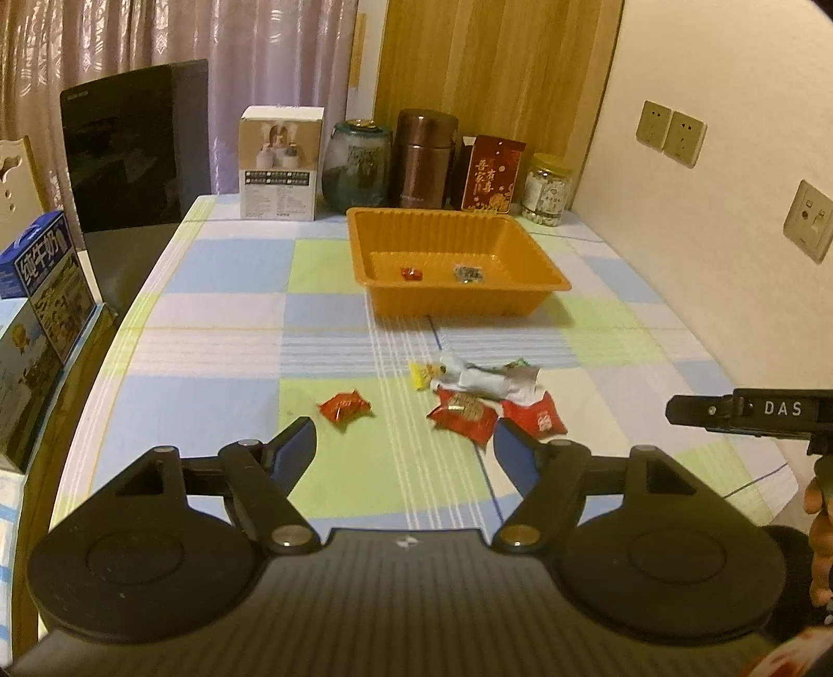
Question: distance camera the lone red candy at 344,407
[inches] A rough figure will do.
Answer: 13

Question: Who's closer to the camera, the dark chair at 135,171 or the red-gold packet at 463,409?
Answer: red-gold packet

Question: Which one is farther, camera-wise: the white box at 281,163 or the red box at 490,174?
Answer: red box

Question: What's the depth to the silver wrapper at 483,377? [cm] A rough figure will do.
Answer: 38

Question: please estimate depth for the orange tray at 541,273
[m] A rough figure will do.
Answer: 0.51

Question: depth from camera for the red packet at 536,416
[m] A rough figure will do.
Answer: 0.34

